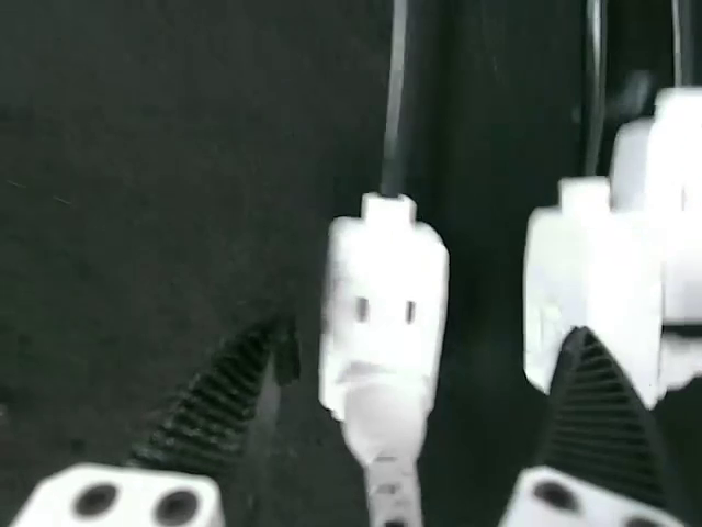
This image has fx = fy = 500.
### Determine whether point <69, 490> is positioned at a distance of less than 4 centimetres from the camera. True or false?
false

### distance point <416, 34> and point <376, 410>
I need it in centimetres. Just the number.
10.0

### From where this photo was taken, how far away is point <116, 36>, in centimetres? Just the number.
13.8

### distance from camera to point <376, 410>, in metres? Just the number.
0.120

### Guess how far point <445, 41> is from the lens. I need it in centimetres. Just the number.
13.7

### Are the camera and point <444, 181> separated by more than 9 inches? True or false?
false

